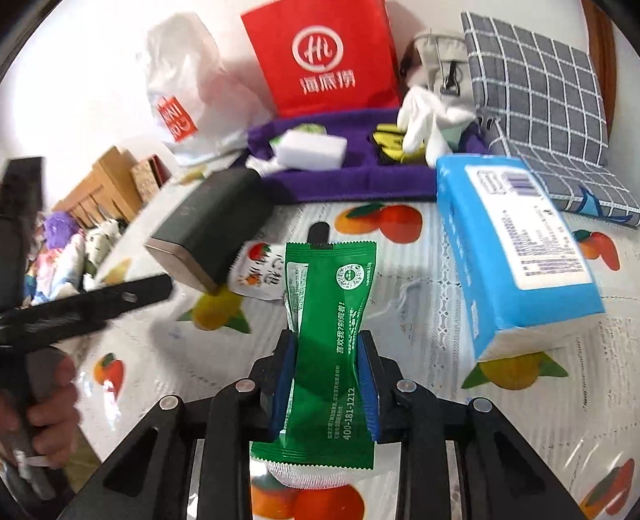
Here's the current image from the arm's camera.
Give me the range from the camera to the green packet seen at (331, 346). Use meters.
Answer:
Approximately 0.114 m.
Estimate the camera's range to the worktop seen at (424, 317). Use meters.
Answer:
Approximately 0.165 m.
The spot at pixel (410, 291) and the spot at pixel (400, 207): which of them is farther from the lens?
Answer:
The spot at pixel (400, 207).
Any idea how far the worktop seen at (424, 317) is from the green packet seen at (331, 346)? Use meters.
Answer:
Approximately 0.086 m.
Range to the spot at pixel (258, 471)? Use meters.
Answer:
Approximately 0.119 m.
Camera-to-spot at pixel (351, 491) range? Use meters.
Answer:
Approximately 0.102 m.
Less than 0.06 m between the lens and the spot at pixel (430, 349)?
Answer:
Nope.
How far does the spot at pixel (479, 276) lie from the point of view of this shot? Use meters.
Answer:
Approximately 0.121 m.
